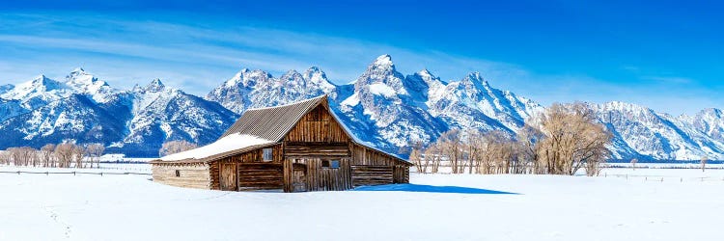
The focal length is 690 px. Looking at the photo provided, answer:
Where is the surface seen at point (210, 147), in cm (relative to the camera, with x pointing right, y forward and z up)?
(-1153, 5300, -203)

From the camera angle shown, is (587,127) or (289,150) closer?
(289,150)

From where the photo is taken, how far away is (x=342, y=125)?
1944 inches

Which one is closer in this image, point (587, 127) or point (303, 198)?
point (303, 198)

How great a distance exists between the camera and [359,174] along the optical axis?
50.0 m

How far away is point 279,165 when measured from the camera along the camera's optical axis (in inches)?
1863

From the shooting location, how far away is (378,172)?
2013 inches

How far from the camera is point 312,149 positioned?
158ft

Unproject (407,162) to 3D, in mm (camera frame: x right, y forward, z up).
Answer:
(3414, 51688, -3126)

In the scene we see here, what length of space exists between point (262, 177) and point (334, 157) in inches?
213

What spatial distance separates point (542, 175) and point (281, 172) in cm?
3339

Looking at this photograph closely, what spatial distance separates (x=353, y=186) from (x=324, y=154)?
3.35 meters

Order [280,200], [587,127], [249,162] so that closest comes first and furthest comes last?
[280,200]
[249,162]
[587,127]

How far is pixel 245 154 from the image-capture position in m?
46.1

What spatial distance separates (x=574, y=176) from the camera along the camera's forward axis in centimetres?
7206

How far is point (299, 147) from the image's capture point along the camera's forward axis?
47.8m

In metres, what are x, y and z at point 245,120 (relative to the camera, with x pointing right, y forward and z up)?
(-9.67, 57.69, -0.04)

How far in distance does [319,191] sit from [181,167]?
34.7 ft

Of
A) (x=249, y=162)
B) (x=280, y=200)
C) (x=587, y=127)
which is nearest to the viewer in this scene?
(x=280, y=200)

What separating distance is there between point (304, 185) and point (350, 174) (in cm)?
364

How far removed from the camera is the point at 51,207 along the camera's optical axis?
1219 inches

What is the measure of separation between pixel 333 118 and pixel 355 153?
10.0ft

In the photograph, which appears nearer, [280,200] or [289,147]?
[280,200]
